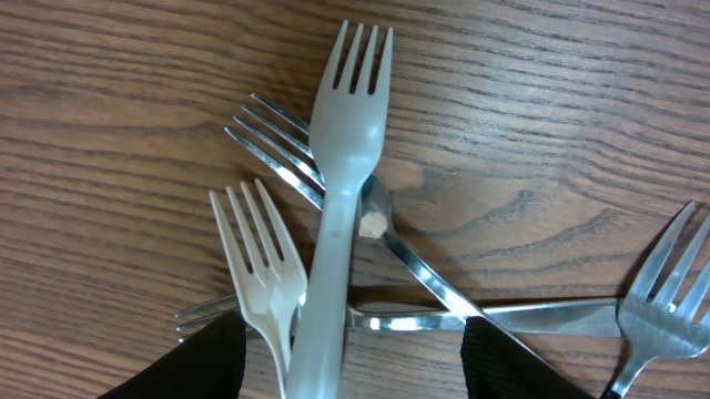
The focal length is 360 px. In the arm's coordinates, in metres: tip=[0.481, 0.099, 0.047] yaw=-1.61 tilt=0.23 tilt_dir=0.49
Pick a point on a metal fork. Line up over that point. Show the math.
Metal fork: at (661, 331)
Where the gripper would land: (369, 250)
Offset right in the image ≈ 0.117 m
Offset up in the image ≈ -0.027 m
Image right, in the arm's axes = (cos(yaw), sin(yaw)) = (cos(-1.61), sin(-1.61)) = (-0.039, -0.999)
Image up, in the arm's axes = (-sin(yaw), cos(yaw)) = (0.999, -0.039)
Move = offset right · image right + offset up · image up = 0.117 · (-0.039, -0.999) + (-0.027) · (0.999, -0.039) = (-0.032, -0.116) m
Target = tip + move = (0.481, 0.099) + (-0.032, -0.116) = (0.449, -0.017) m
Distance to move = √((-0.032)² + (-0.116)²) = 0.120 m
Lined up to begin with (within 0.02 m)? 0.120 ≥ 0.02, so no
